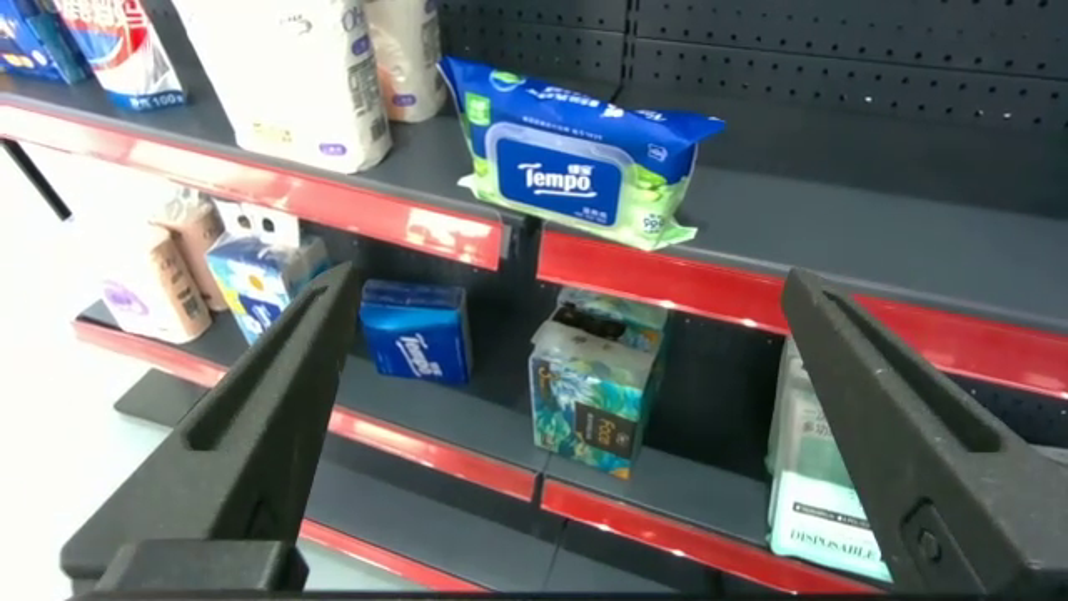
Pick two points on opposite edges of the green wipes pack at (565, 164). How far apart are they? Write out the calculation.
Real span ≈ 8.7 cm
Edges: (553, 219), (582, 96)
Apparent span = √((582 - 553)² + (219 - 96)²) = 126 px
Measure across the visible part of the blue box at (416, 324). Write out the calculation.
Real span ≈ 12.5 cm
Edges: (412, 378), (420, 285)
Apparent span = √((420 - 412)² + (378 - 285)²) = 93 px
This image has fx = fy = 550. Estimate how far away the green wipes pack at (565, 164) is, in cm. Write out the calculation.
Depth = focal length · real span / apparent span = 550 · 8.7 / 126 = 38.0 cm
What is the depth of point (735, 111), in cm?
54.4
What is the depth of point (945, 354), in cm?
35.5
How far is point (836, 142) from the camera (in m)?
0.50
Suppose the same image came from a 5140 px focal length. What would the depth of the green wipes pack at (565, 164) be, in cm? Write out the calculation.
Depth = focal length · real span / apparent span = 5140 · 8.7 / 126 = 354.9 cm
